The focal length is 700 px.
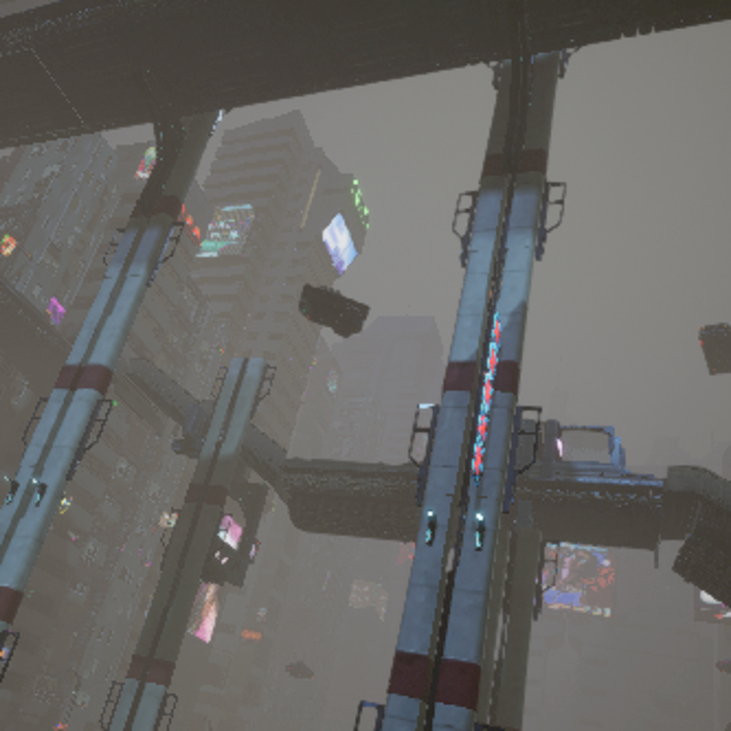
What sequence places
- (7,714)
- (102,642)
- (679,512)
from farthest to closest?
(102,642)
(7,714)
(679,512)

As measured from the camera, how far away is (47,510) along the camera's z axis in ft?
77.3

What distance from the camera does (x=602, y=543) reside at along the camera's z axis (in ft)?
112

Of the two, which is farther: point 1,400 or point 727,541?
point 1,400

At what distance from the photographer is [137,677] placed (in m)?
30.0

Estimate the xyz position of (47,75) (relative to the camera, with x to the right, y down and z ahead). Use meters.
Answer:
(-14.48, -12.74, 32.77)

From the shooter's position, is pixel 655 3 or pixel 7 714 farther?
pixel 7 714

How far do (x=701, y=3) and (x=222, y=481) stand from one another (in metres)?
27.1

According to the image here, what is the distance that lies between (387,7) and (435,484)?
708 inches

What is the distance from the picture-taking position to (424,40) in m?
28.5

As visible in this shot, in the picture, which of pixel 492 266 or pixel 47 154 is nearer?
pixel 492 266

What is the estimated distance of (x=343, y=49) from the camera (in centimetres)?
2932

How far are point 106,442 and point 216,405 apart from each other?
25437 millimetres

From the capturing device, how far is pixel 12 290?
1732 inches

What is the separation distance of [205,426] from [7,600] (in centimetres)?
1817

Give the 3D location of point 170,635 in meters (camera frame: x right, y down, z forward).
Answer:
(-9.21, 12.77, 30.87)

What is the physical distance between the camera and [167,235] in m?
30.7

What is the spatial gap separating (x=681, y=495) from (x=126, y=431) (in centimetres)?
4663

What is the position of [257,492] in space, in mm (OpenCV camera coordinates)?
(-6653, 7974, 41670)

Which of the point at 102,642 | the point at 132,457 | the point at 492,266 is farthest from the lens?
the point at 132,457

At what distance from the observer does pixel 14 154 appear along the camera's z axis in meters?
63.2

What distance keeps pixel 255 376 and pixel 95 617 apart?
37.5m

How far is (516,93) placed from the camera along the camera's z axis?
27.1 m
